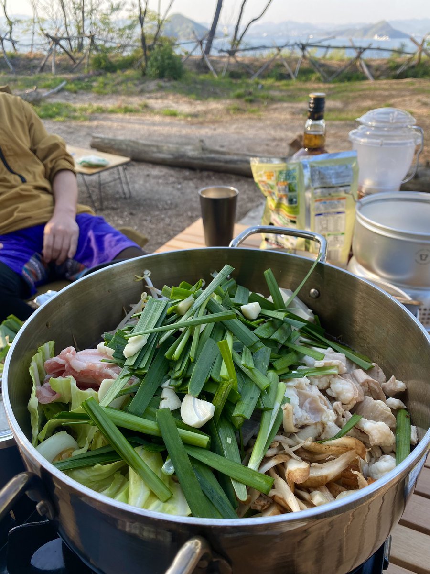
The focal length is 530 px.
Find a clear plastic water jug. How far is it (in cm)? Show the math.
Location: (385, 149)
Opposite edges: (376, 192), (394, 108)
Size in the image = √((394 − 376)² + (192 − 108)²) = 86 px
Actual size ≈ 19.8 cm
Depth = focal length × actual size ÷ size in the image = 530 × 19.8 ÷ 86 = 122.0 cm
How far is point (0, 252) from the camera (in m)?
1.26
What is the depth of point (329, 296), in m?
0.88
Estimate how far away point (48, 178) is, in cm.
142.6
